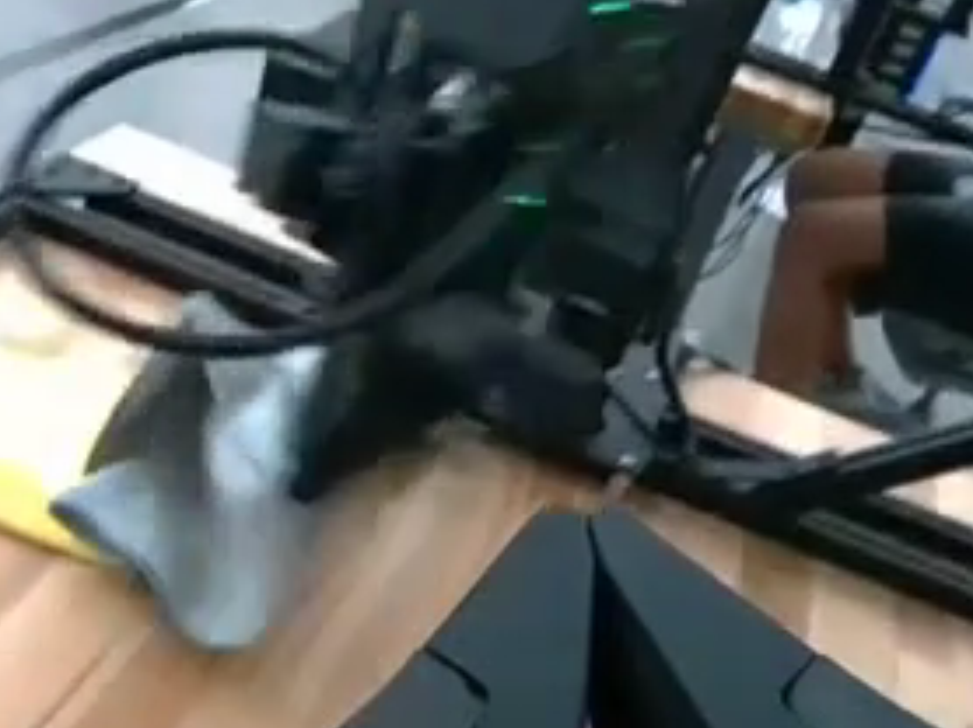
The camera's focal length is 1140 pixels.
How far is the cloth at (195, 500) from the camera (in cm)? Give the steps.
Actual size: about 11.2 cm
Edges: (57, 500), (295, 500)
Size in the image = 295 - 57 = 238 px
Distance from the camera = focal length * actual size / size in the image = 1140 * 11.2 / 238 = 53.6 cm
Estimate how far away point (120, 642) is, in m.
0.48
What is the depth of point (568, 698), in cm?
6.8
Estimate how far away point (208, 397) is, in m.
0.54
